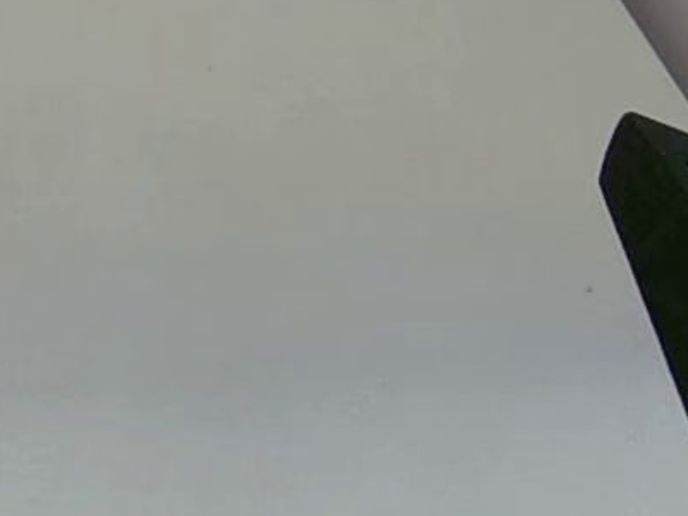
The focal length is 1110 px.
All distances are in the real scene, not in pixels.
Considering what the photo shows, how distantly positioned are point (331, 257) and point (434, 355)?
0.06m

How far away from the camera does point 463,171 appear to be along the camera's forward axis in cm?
47.8

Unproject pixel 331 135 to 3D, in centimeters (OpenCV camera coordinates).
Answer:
(-0.7, -5.2, 48.0)

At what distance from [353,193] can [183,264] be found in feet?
0.27

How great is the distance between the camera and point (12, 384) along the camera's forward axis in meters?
0.34

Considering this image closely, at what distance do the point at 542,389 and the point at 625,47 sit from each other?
249mm

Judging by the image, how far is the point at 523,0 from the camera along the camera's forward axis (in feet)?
1.98

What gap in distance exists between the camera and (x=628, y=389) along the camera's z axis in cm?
40.1

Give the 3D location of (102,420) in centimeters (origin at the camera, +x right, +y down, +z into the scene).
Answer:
(-7.5, 5.1, 34.1)

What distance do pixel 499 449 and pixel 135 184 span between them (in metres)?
0.17

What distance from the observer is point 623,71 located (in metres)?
0.56

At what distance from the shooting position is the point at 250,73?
50.3 cm

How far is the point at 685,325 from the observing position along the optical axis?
118mm

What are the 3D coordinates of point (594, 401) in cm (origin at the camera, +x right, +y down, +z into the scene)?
(7.8, 4.6, 39.3)

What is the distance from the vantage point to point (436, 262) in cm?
42.9

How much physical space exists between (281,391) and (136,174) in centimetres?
11.9

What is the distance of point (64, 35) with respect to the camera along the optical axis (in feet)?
1.64
